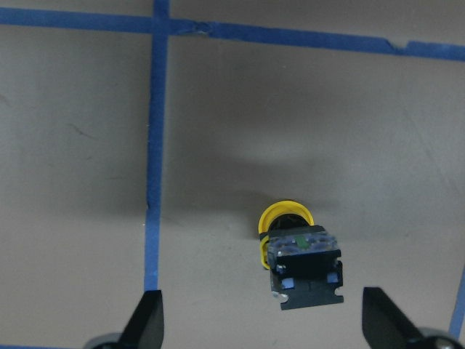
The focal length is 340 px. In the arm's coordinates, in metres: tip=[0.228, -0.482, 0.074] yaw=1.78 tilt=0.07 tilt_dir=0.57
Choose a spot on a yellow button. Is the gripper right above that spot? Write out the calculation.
Yellow button: pixel (301, 255)
Going straight down, the gripper lands at: (249, 234)
Gap right in the image ≈ 0.022 m
Gap up in the image ≈ 0.015 m (measured in the arm's xy plane; from this camera angle, the point appears below the landing spot)
Image right, in the arm's axes = (cos(yaw), sin(yaw)) = (cos(1.78), sin(1.78)) = (-0.208, 0.978)
Image up, in the arm's axes = (-sin(yaw), cos(yaw)) = (-0.978, -0.208)
Move = gap right · image right + gap up · image up = 0.022 · (-0.208, 0.978) + 0.015 · (-0.978, -0.208) = (-0.019, 0.018) m
Target = tip + move = (0.228, -0.482) + (-0.019, 0.018) = (0.209, -0.464) m
Distance to move = √((-0.019)² + 0.018²) = 0.026 m
Lined up (within 0.02 m)? 0.026 ≥ 0.02, so no
